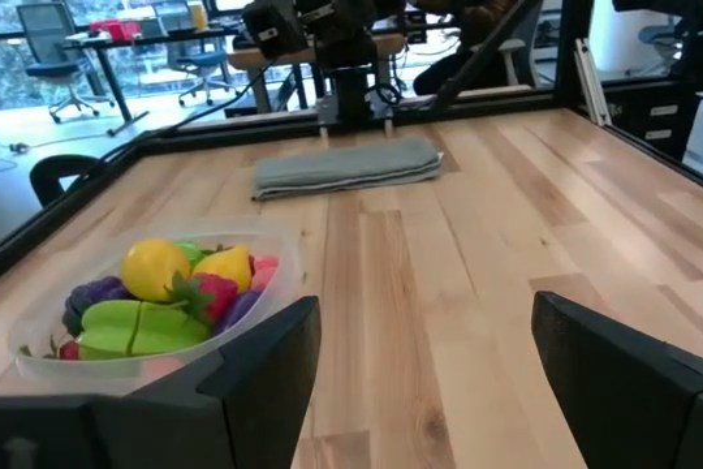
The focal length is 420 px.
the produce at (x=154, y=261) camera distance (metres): 0.284
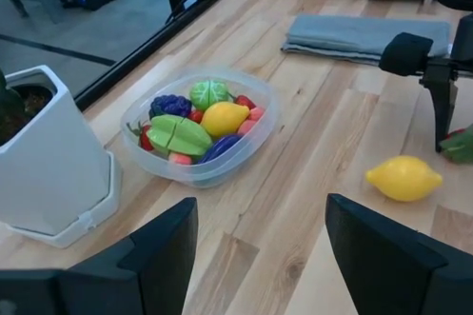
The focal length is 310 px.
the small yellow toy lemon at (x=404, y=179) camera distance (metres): 0.284
